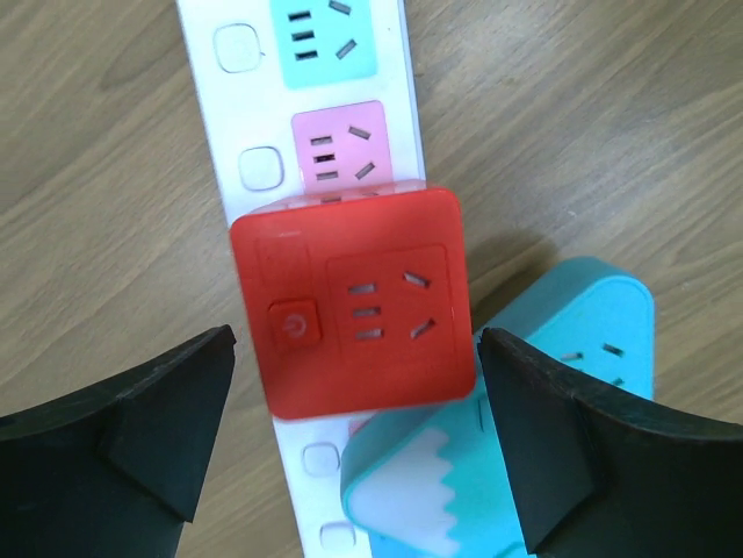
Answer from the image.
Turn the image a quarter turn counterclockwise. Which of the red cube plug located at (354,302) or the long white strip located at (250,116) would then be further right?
The red cube plug
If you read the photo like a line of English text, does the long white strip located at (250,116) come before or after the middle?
Before
